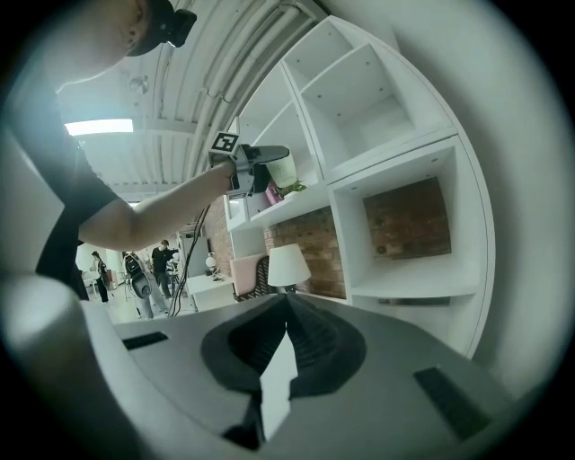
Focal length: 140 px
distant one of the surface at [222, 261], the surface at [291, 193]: the surface at [222, 261]
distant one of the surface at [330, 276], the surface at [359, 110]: the surface at [330, 276]
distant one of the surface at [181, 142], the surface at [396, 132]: the surface at [181, 142]
